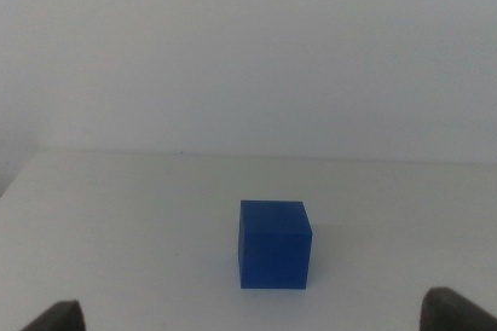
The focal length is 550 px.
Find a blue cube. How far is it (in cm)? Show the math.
Location: (275, 243)
Edge pixels: (275, 201), (275, 289)
Apparent size = 289 - 201 = 88 px
Actual size: about 6.8 cm
Depth = focal length * actual size / apparent size = 550 * 6.8 / 88 = 42.5 cm
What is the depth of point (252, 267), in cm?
40.2
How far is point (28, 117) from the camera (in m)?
0.605
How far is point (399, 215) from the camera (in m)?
0.528
